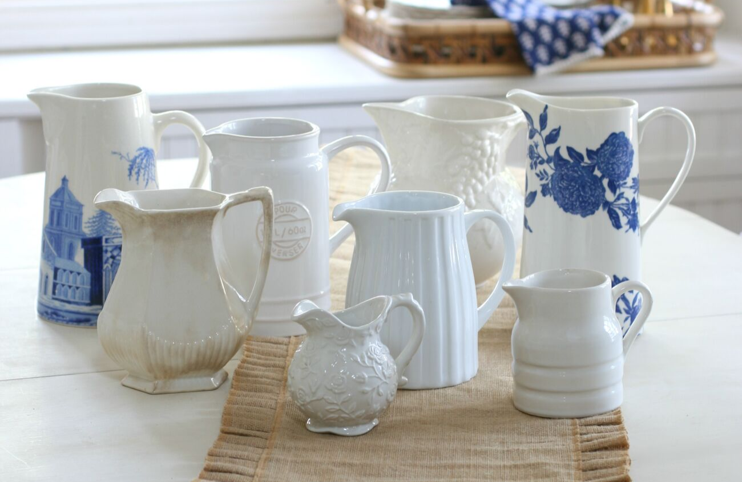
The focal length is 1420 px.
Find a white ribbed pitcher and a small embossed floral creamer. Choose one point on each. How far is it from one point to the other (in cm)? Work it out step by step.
White ribbed pitcher: at (427, 274), depth ≈ 128.1 cm
Small embossed floral creamer: at (349, 363), depth ≈ 120.1 cm
Gap in the image plane ≈ 10.1 cm
Depth gap = 128.1 - 120.1 = 8.0 cm
Straight-line distance = √(gap in the image plane² + depth gap²) = √(10.1² + 8.0²) = 12.9 cm
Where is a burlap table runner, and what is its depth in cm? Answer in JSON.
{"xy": [410, 420], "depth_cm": 124.5}
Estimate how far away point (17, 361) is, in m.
1.375
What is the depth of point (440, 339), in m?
1.293
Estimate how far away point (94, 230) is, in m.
1.430
